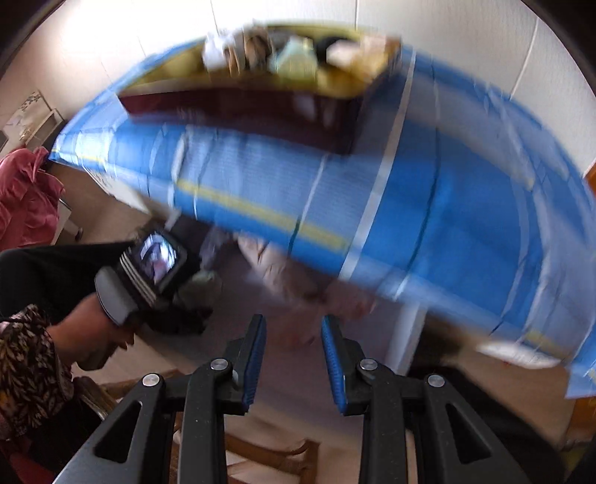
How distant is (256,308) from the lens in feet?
1.259

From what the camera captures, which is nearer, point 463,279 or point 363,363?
point 363,363

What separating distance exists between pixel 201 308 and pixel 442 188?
1.143 feet

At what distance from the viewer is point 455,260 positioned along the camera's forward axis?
13.7 centimetres

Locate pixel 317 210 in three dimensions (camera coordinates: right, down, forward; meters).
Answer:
(0.016, -0.035, 0.164)

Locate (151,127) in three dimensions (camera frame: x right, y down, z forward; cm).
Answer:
(-17.5, -16.0, 20.5)

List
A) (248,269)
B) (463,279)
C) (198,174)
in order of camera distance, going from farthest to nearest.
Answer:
(248,269) → (198,174) → (463,279)

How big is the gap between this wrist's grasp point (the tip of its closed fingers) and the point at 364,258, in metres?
0.070

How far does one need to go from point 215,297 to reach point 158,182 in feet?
0.731

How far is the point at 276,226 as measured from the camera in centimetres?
17.9

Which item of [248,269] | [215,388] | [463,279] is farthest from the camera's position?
[248,269]

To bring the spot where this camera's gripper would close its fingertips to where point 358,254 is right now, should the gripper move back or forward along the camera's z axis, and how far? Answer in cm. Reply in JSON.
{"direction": "forward", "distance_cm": 3.3}

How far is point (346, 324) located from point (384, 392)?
12.58 inches

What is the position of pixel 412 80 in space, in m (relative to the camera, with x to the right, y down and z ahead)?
(0.150, -0.227, 0.196)

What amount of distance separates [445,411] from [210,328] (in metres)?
0.386

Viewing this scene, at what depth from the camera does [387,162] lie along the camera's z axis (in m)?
0.149

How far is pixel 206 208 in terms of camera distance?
0.652 ft

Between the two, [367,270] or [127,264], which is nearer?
[367,270]

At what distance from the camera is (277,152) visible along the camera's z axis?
0.167m

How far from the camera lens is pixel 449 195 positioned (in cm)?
13.6

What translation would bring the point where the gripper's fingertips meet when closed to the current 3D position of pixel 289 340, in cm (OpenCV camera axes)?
(-1.0, 9.8, 23.0)

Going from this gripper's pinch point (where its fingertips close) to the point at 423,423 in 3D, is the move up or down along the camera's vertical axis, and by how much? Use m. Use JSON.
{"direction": "down", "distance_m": 0.020}

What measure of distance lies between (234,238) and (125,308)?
0.803 feet

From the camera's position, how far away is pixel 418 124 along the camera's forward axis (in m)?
0.157

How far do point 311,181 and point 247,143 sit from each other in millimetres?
67

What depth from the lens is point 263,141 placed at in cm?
17.0

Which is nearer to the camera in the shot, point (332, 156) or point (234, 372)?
point (234, 372)
